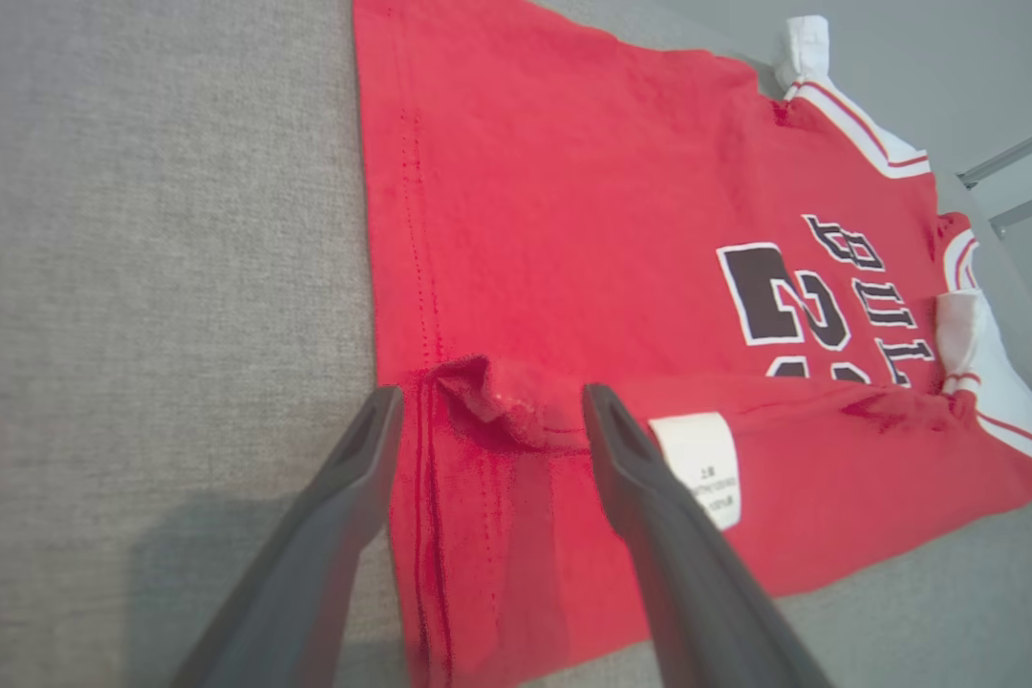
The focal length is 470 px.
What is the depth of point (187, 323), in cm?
10.1
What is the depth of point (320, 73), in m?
0.139
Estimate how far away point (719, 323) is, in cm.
17.2
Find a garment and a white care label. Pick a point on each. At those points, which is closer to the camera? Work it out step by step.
Garment: at (665, 235), depth ~ 17.9 cm
White care label: at (695, 436), depth ~ 12.2 cm
Comparison: 12.2 < 17.9
Closer: white care label
